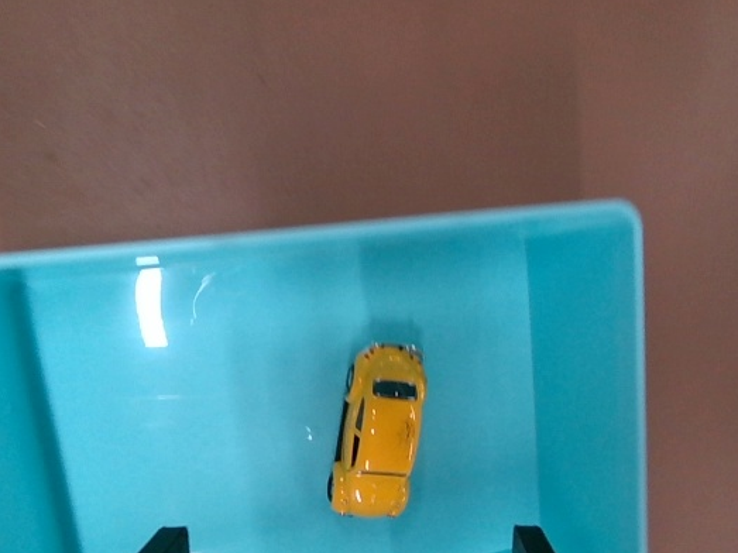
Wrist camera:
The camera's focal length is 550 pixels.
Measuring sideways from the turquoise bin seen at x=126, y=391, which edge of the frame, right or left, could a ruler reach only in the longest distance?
right
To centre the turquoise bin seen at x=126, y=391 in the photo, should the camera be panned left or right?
left
